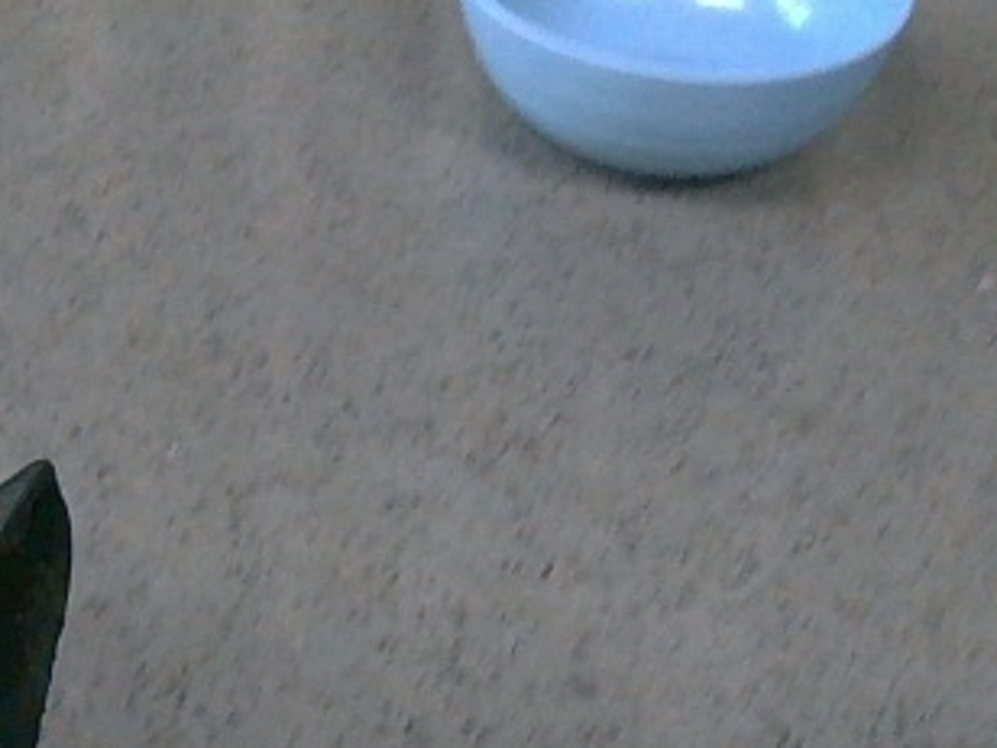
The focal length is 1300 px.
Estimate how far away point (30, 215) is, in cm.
36.1
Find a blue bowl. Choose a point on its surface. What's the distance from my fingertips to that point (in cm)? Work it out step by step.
Where the fingertips would meet: at (587, 511), depth ≈ 10.2 cm
Blue bowl: at (681, 17), depth ≈ 43.4 cm
Forward = object depth - fingertip depth = 43.4 - 10.2 = 33.2 cm
Right of the fingertips ≈ 6.0 cm
Down from the fingertips ≈ -9.6 cm
Straight-line distance = sqrt(forward^2 + right^2 + down^2) = sqrt(33.2^2 + 6.0^2 + (-9.6)^2) = 35.1 cm
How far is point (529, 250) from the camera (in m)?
0.357
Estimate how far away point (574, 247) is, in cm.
35.9
